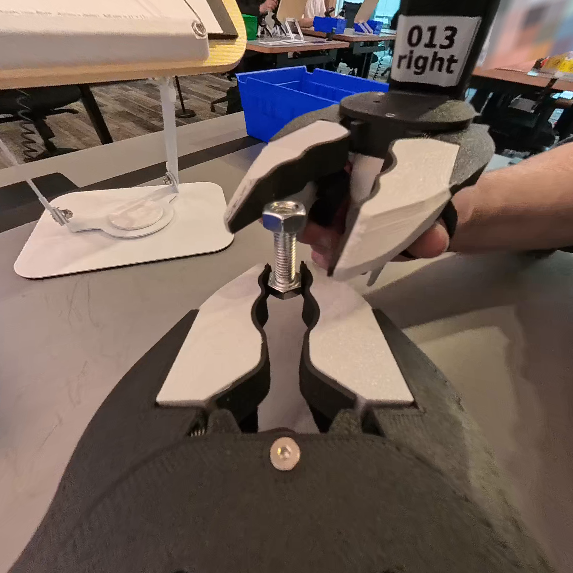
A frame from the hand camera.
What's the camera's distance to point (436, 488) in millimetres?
Roughly 44 mm.
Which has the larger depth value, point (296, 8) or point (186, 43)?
Probably point (296, 8).
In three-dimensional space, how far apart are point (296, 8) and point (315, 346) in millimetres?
About 3061 mm, straight-line.
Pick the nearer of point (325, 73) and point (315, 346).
Point (315, 346) is the nearer one.
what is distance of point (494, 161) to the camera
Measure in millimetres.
Point (494, 161) sits about 520 mm away.
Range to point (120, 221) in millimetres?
Roughly 292 mm.
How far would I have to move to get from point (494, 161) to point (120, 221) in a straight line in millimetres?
I'd say 716 mm.
